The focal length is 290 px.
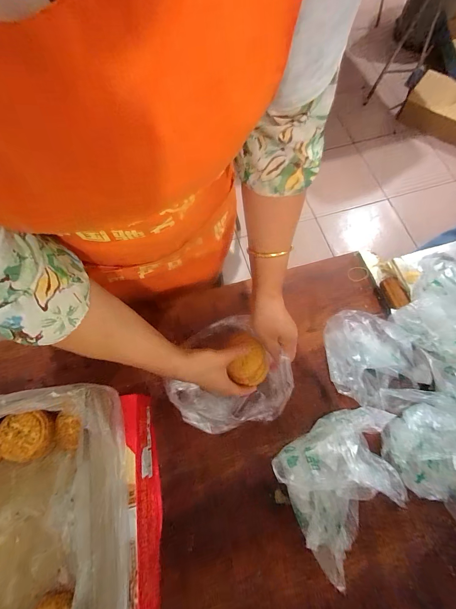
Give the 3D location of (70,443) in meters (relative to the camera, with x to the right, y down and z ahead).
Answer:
(-0.217, 0.191, 0.396)

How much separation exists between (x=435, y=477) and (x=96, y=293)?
565 mm

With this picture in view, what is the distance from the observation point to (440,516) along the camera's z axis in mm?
443

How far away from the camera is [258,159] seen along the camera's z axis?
32.9cm

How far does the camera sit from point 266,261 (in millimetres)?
400

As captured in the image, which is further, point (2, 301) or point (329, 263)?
point (329, 263)

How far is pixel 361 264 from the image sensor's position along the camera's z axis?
620 millimetres

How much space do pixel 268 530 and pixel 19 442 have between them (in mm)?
387

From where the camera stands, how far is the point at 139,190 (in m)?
0.193

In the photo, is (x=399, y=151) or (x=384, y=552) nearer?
(x=384, y=552)

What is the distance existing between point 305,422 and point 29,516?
42.7 centimetres

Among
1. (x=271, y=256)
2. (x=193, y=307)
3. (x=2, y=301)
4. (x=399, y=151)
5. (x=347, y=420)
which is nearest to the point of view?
(x=2, y=301)

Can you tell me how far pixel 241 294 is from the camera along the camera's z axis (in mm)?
597

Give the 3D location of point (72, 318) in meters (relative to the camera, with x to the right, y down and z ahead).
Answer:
(-0.161, 0.014, 0.299)

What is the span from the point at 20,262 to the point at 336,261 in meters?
0.564

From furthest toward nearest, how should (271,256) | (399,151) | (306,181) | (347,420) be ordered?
(399,151) → (347,420) → (271,256) → (306,181)

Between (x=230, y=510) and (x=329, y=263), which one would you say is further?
(x=329, y=263)

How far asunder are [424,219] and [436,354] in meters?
1.267

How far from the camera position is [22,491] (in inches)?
15.56

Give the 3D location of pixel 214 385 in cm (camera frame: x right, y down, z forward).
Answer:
(-2.1, 12.5, 44.6)

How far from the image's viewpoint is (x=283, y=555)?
0.439 meters

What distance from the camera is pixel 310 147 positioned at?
1.071ft

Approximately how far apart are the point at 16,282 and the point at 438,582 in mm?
689
